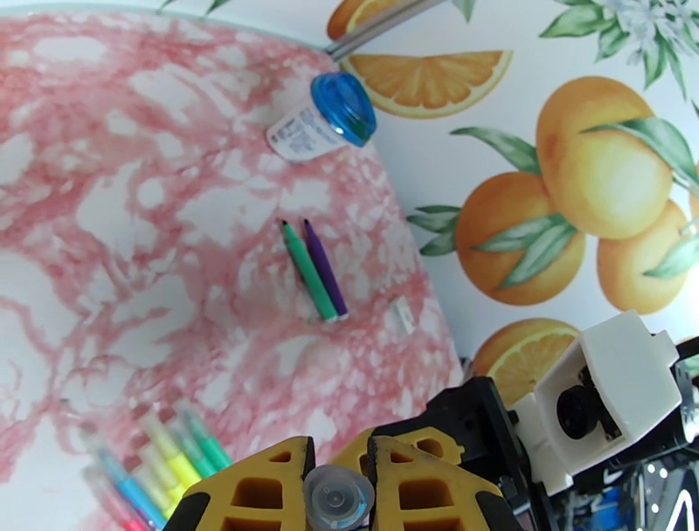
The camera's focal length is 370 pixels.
the surface at (473, 363) observed depth: 77 centimetres
the purple pen at (326, 267)-the surface at (488, 109) closer to camera: The purple pen at (326, 267)
est. distance the purple pen at (326, 267) to the surface at (396, 502): 37 centimetres
the surface at (121, 15) z-depth: 26 centimetres
measured distance the surface at (473, 363) to the surface at (441, 385): 19 centimetres
